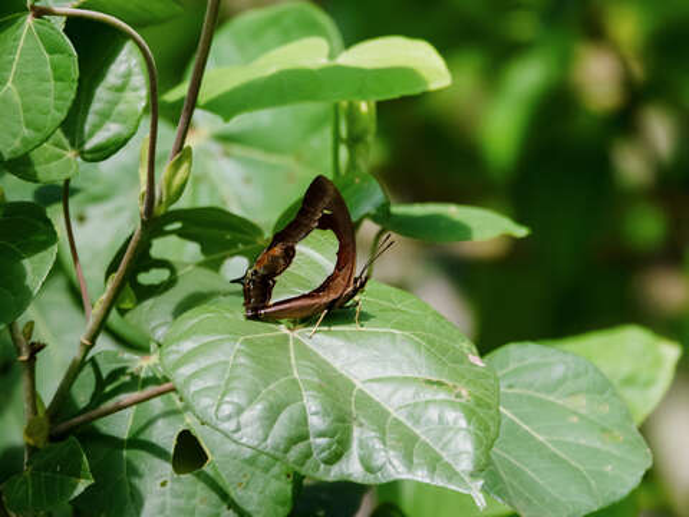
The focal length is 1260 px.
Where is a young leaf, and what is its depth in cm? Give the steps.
Pixel: (342, 388)
Edges: (164, 348), (494, 420)
Span in the image = sqrt((494 - 164)^2 + (420 - 348)^2) = 338 px
True span ≈ 7.7 cm
Distance from the camera = focal length * true span / span in the image = 1260 * 7.7 / 338 = 28.7 cm
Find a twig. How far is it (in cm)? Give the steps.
Pixel: (73, 252)
Edges: (65, 180), (88, 319)
Span in the image = sqrt((88 - 65)^2 + (319 - 180)^2) = 141 px
True span ≈ 3.7 cm
Distance from the camera = focal length * true span / span in the image = 1260 * 3.7 / 141 = 33.1 cm
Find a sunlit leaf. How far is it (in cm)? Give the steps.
Pixel: (447, 223)
Edges: (373, 217), (527, 229)
Span in the image = sqrt((527 - 373)^2 + (229 - 217)^2) = 154 px
True span ≈ 4.7 cm
Distance from the camera = focal length * true span / span in the image = 1260 * 4.7 / 154 = 38.5 cm
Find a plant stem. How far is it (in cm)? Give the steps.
Pixel: (96, 320)
Edges: (50, 415), (142, 227)
Span in the image = sqrt((142 - 50)^2 + (415 - 227)^2) = 209 px
True span ≈ 5.3 cm
Distance from the camera = focal length * true span / span in the image = 1260 * 5.3 / 209 = 32.0 cm
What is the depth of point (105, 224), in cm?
42.6
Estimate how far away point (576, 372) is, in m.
0.377
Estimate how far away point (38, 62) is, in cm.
30.4
